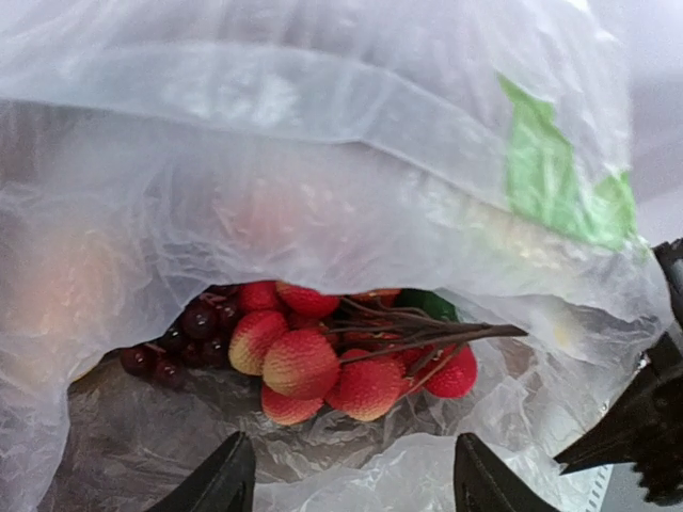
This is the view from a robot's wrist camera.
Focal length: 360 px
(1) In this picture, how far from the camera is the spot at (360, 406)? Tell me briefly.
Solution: Depth: 17.7 centimeters.
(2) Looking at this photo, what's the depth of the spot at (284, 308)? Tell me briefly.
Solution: Around 20.6 centimeters.
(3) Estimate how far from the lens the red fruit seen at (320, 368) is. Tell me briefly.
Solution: Somewhere near 17.4 centimeters.
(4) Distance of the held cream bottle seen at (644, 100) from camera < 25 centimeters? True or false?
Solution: I'd need a view that shows the held cream bottle, and this one doesn't.
